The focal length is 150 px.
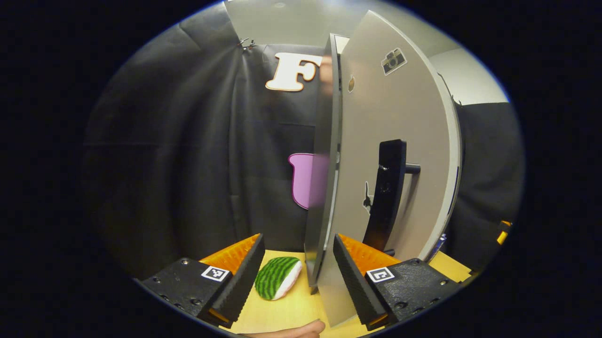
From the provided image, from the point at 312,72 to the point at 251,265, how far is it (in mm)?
840

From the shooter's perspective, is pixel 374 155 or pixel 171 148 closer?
pixel 374 155

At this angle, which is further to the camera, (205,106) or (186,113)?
(205,106)

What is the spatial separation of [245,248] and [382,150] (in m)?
0.149

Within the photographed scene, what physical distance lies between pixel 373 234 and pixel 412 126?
0.124 m

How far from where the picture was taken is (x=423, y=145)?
0.326ft

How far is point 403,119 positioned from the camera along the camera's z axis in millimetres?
124

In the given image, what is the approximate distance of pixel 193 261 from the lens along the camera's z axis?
0.061 metres

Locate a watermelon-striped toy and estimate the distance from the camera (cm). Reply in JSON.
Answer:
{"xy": [277, 277], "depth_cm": 39.9}

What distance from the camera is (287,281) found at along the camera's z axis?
0.397 metres

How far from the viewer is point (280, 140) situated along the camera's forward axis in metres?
0.658

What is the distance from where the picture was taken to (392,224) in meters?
0.096

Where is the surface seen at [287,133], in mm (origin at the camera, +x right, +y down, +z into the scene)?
(-59, -199, 654)

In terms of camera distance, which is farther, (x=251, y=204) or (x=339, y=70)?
(x=251, y=204)

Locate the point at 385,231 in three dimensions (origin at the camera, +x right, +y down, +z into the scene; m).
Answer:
(0.069, 0.054, 0.099)

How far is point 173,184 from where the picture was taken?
33.1cm

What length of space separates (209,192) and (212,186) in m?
0.032

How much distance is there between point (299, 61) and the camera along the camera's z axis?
587 millimetres
